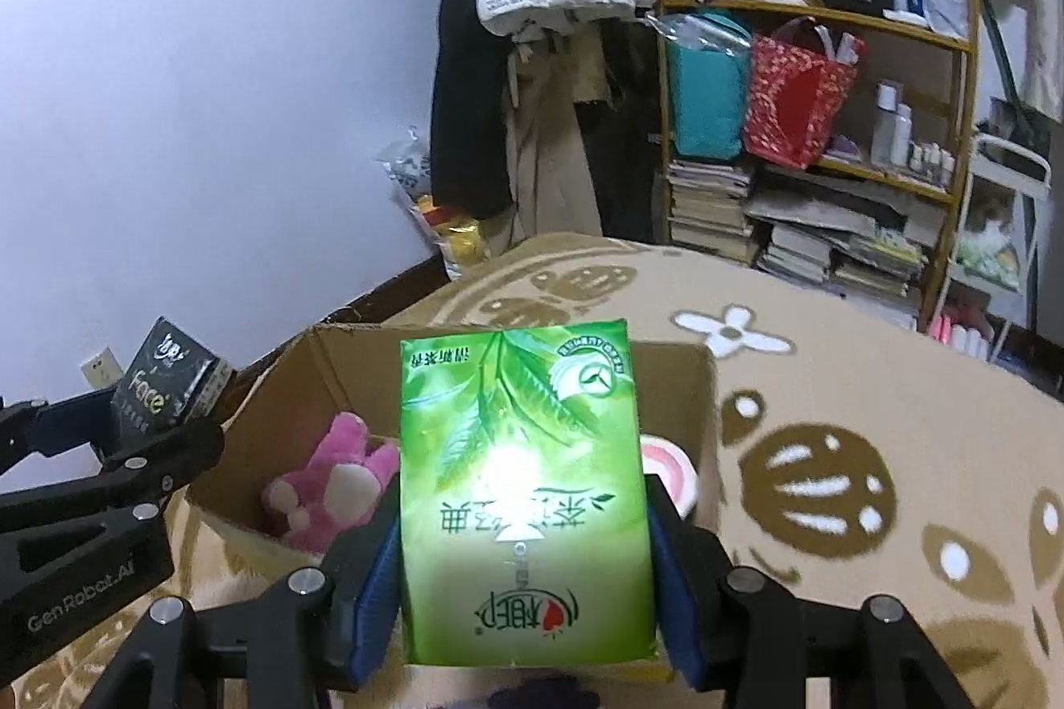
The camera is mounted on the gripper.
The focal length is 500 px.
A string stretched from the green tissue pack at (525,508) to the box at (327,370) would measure 0.258 metres.
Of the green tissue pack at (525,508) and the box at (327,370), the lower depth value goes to the green tissue pack.
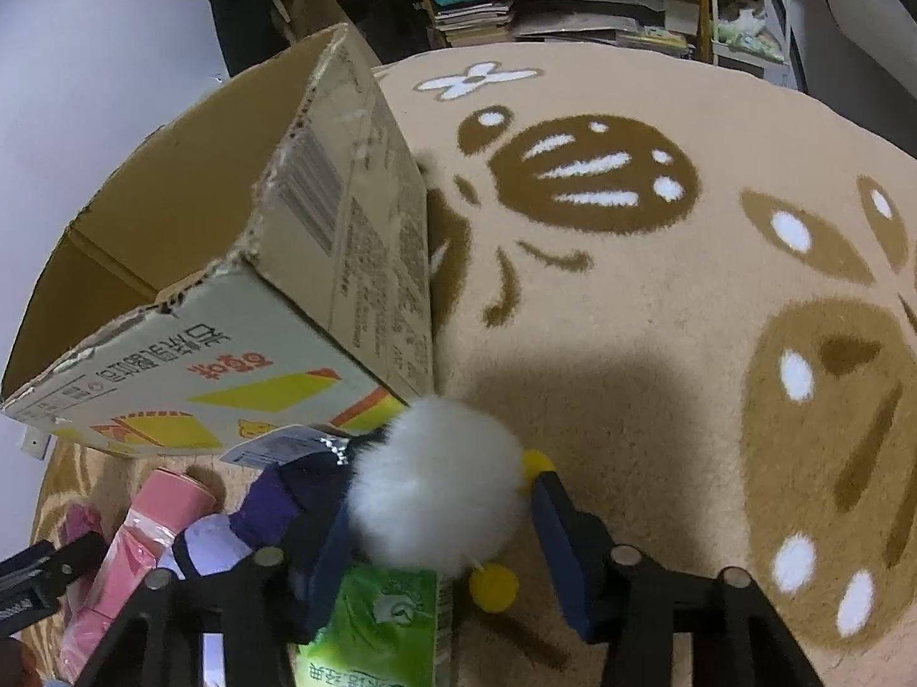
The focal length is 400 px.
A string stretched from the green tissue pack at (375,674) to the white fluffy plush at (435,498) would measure 0.061 metres.
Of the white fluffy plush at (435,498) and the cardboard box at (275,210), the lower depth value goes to the cardboard box.
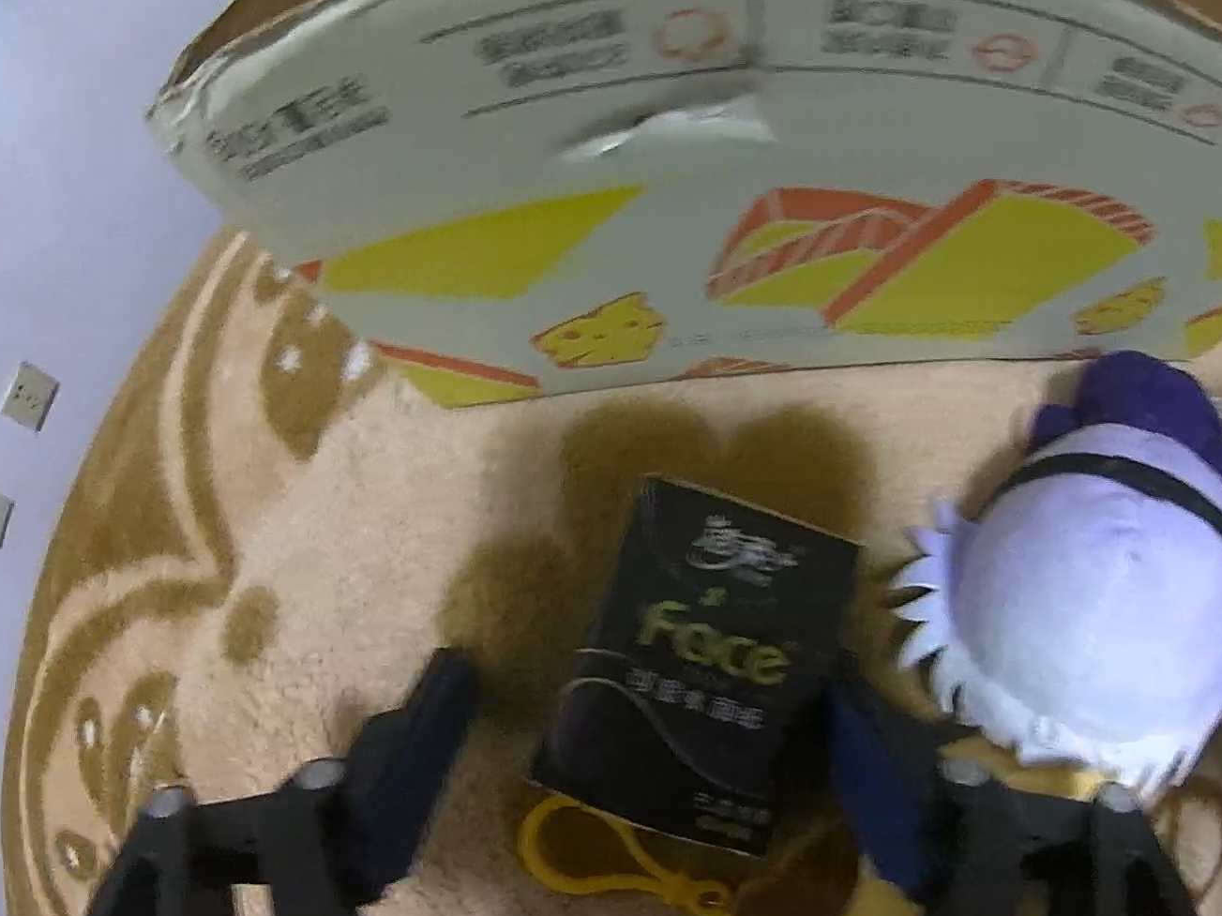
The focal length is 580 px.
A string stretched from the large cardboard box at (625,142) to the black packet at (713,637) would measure 0.081 metres.
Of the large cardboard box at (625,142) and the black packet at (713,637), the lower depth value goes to the large cardboard box.
